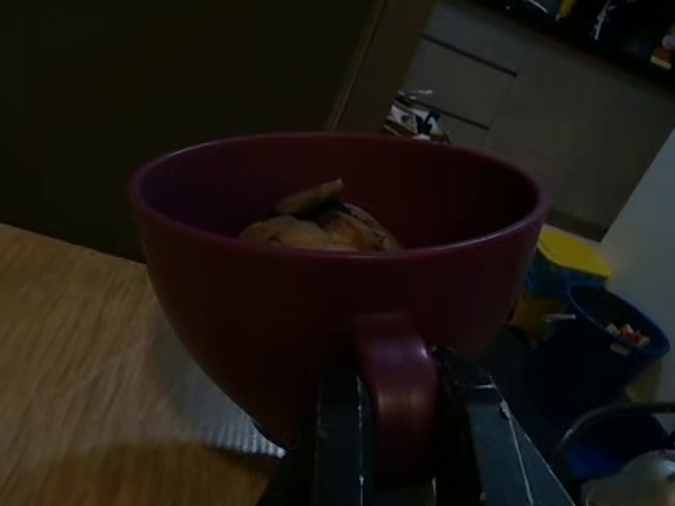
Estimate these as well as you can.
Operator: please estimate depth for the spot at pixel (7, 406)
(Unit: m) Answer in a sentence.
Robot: Seen from the camera, the spot at pixel (7, 406) lies at a depth of 0.203 metres.
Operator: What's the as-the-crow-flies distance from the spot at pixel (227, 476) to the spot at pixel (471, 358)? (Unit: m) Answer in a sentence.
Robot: The 3D distance between the spot at pixel (227, 476) and the spot at pixel (471, 358) comes to 0.107 metres.
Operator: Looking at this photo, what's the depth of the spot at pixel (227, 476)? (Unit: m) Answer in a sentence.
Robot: The spot at pixel (227, 476) is at a depth of 0.204 metres.
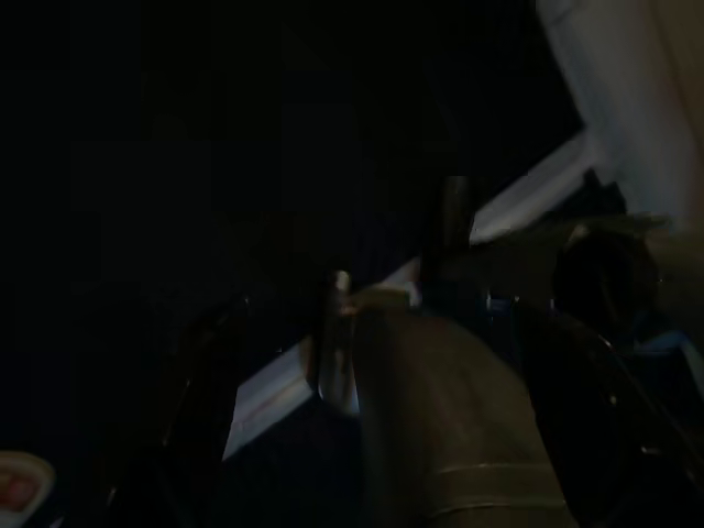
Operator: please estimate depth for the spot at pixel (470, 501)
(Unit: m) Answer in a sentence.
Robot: Seen from the camera, the spot at pixel (470, 501) lies at a depth of 0.139 metres.
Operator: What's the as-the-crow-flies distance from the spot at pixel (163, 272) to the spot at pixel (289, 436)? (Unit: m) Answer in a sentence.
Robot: The 3D distance between the spot at pixel (163, 272) and the spot at pixel (289, 436) comes to 0.308 metres.
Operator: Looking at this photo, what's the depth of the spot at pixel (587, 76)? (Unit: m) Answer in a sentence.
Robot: The spot at pixel (587, 76) is at a depth of 0.705 metres.
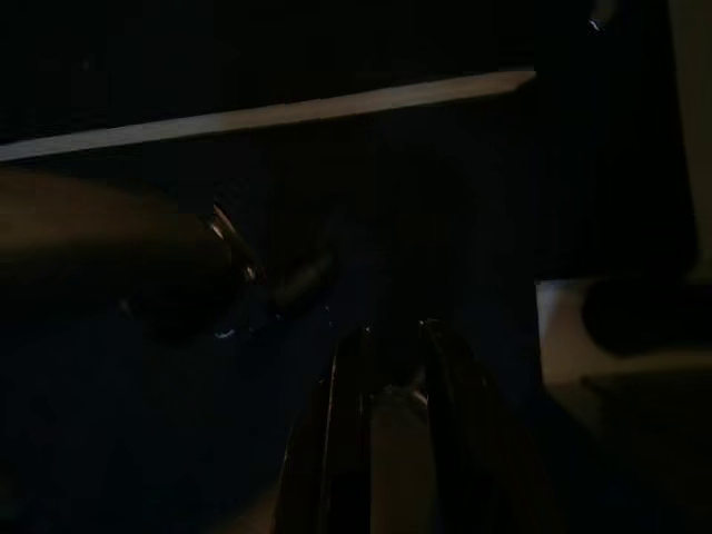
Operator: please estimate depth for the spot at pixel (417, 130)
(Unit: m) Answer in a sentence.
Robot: Seen from the camera, the spot at pixel (417, 130) lies at a depth of 0.690 metres.
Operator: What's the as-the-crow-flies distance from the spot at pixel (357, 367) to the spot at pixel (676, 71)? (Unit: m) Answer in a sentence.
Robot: The 3D distance between the spot at pixel (357, 367) and the spot at pixel (676, 71) comes to 0.757 metres.
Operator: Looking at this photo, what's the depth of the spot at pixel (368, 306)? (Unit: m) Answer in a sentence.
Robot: The spot at pixel (368, 306) is at a depth of 0.679 metres.
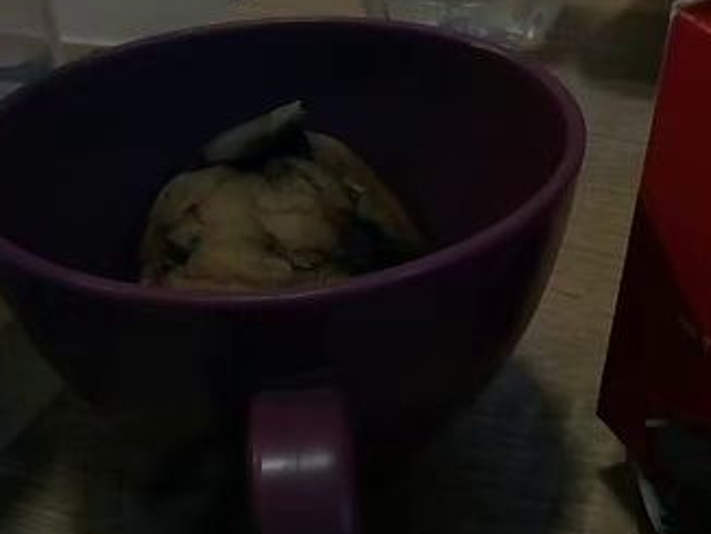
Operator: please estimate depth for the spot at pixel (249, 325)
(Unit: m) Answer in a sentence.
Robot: Seen from the camera, the spot at pixel (249, 325) lies at a depth of 0.111 metres.
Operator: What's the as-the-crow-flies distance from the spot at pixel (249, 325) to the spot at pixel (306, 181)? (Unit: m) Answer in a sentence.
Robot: The 3D distance between the spot at pixel (249, 325) and the spot at pixel (306, 181) comes to 0.074 metres.
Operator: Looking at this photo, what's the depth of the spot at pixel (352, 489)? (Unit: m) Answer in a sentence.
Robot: The spot at pixel (352, 489) is at a depth of 0.102 metres.
